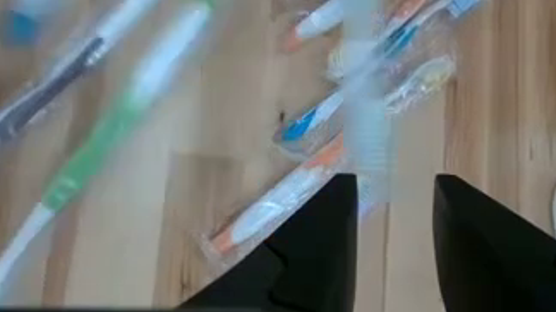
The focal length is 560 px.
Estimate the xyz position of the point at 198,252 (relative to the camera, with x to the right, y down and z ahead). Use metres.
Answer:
(-0.035, 0.043, 0.262)

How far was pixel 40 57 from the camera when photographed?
23.1 centimetres

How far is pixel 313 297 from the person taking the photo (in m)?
0.06

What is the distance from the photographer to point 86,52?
0.787 feet

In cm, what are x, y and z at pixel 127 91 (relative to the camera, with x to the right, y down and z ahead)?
(-6.4, -2.8, 24.8)

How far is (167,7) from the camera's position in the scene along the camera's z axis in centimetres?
25.8

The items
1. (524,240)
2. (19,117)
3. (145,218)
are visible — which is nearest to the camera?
(524,240)

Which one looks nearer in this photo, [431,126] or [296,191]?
[296,191]

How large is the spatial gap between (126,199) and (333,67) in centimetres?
12.4

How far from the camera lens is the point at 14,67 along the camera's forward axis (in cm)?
22.6

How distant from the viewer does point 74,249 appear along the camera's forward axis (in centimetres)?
23.6

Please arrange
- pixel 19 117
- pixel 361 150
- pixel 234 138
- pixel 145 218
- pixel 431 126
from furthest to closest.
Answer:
pixel 431 126 → pixel 361 150 → pixel 234 138 → pixel 145 218 → pixel 19 117

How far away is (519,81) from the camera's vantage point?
39.3 centimetres

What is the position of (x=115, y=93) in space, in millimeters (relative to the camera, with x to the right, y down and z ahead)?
(-68, -27, 245)

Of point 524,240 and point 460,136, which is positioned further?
point 460,136

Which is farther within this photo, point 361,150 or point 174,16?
point 361,150

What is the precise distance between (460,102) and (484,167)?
0.05 m

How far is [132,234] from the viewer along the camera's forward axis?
0.25m

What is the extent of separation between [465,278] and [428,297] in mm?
265

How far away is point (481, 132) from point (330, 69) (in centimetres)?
13.5

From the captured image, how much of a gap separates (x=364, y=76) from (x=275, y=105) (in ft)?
0.19

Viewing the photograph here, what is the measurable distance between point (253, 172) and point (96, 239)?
0.249 feet

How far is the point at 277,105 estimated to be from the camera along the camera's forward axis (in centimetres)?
28.5
